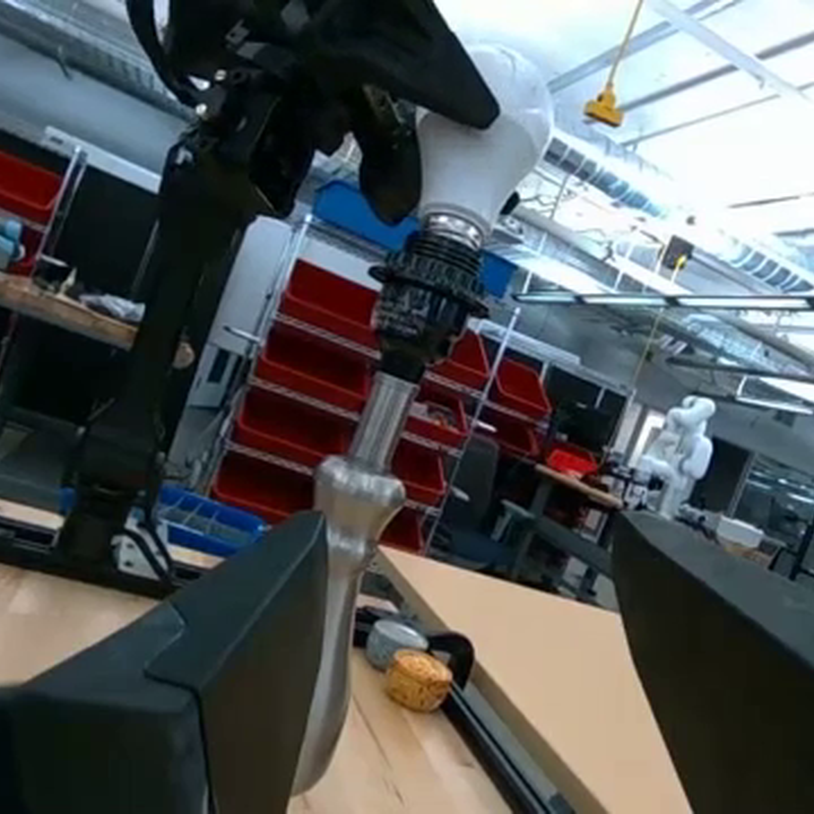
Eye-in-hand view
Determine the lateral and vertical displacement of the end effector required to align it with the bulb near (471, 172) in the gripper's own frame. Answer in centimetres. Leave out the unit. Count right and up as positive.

1.7, 4.2

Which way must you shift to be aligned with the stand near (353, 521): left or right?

left

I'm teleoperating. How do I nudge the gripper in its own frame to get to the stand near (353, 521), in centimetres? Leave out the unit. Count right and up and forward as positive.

-3.1, -9.1, 16.8

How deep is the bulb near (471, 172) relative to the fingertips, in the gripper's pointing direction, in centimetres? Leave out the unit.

22.0

